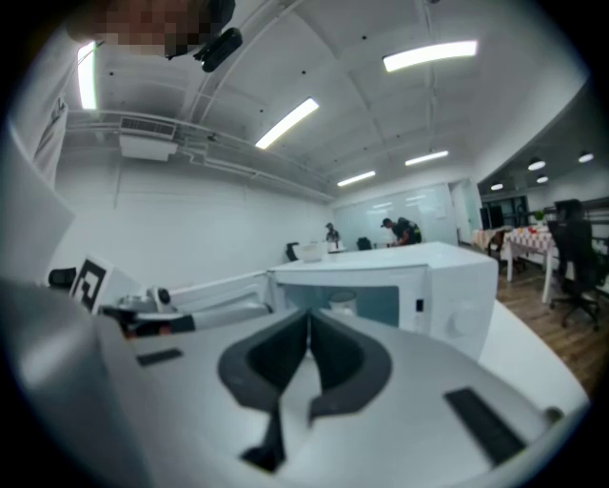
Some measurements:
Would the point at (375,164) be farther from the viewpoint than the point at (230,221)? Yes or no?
Yes.
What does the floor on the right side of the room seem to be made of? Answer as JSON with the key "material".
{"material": "wood"}
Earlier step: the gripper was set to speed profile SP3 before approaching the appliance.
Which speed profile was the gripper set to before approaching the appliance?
SP3
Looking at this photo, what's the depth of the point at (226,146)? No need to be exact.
Roughly 8 feet.
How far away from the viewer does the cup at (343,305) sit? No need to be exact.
Roughly 1 foot.
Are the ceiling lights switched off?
No, they are on.
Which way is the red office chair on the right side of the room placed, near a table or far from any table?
Near a table, but the chair is black, not red.
